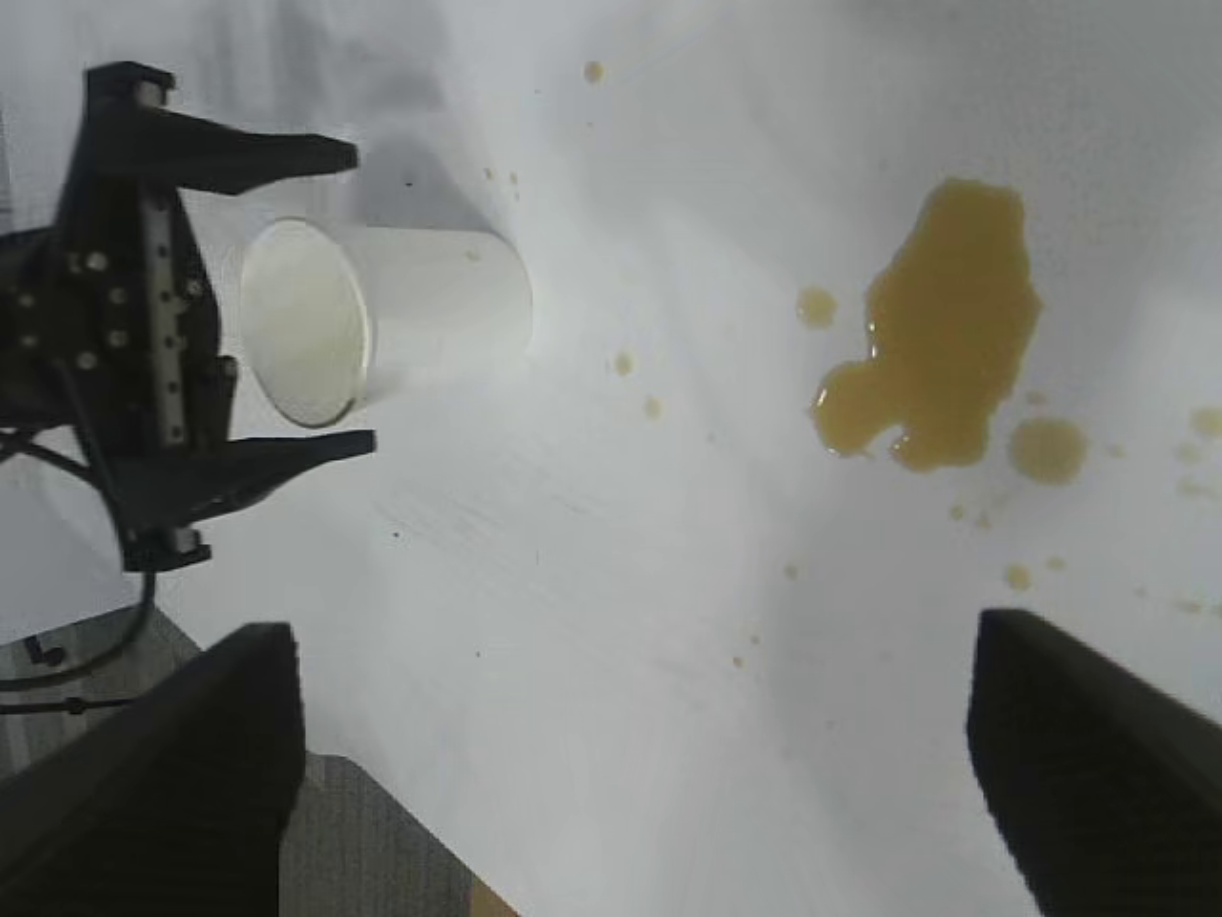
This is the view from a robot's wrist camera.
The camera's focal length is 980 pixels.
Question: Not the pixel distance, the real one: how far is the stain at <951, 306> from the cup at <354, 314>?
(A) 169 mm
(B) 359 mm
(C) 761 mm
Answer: A

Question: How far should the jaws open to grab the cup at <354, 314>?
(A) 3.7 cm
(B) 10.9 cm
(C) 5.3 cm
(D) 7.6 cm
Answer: C

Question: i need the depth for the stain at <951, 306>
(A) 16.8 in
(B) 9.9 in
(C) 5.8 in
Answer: B

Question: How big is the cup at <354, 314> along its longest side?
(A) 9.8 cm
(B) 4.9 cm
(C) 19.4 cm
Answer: A

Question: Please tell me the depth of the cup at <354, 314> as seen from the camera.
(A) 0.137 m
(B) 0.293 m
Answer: B

